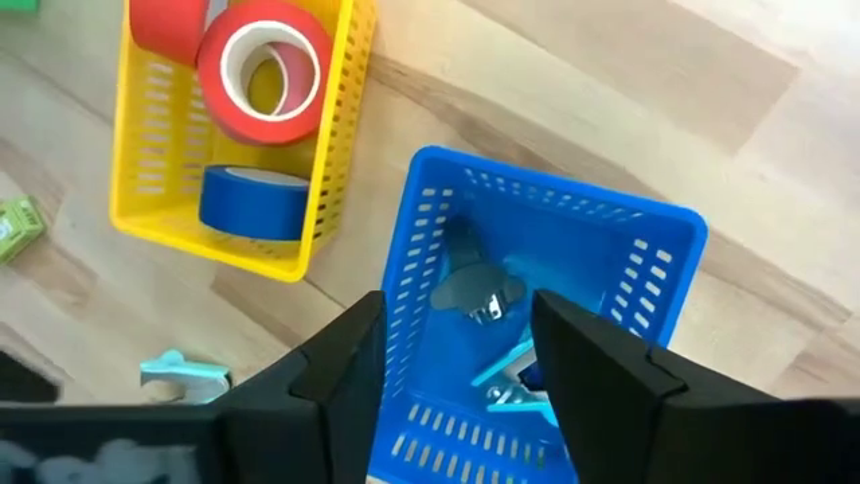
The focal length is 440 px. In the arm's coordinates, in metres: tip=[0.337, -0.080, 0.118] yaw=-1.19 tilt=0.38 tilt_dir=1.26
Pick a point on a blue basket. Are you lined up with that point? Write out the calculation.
Blue basket: at (418, 256)
Going straight down, the gripper lands at: (519, 250)
Gap right in the image ≈ -0.044 m
Gap up in the image ≈ 0.000 m
Image right, in the arm's axes = (cos(yaw), sin(yaw)) = (cos(-1.19), sin(-1.19)) = (0.372, -0.928)
Image up, in the arm's axes = (-sin(yaw), cos(yaw)) = (0.928, 0.372)
Move = gap right · image right + gap up · image up = -0.044 · (0.372, -0.928) + 0.000 · (0.928, 0.372) = (-0.016, 0.041) m
New position = tip + move = (0.337, -0.080) + (-0.016, 0.041) = (0.321, -0.039) m
Distance to move = √((-0.016)² + 0.041²) = 0.044 m
Lined up (within 0.02 m)? 0.044 ≥ 0.02, so no
